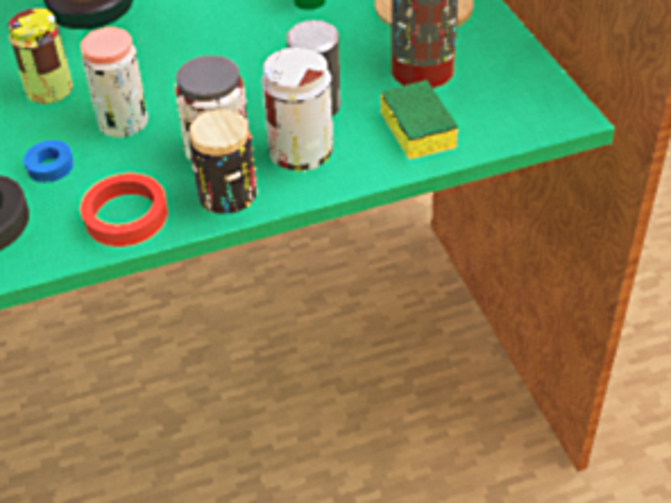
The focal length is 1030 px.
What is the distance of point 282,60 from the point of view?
122.2 centimetres

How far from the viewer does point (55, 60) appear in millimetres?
1354

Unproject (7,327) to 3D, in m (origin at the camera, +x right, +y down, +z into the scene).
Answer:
(-0.715, 0.165, 2.225)

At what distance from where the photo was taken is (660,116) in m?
1.339

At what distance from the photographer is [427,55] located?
4.437ft

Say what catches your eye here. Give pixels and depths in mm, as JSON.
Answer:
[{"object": "sponge", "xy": [418, 118], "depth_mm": 1297}, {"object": "jar", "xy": [39, 55], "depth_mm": 1334}]

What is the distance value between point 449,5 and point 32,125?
1.907 ft

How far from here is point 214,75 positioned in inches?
48.32

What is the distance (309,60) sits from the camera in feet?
4.004

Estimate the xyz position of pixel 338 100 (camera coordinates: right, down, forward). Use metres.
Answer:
(0.004, -0.200, 1.352)

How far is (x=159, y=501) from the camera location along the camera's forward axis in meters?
1.939

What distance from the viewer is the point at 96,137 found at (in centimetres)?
135.0
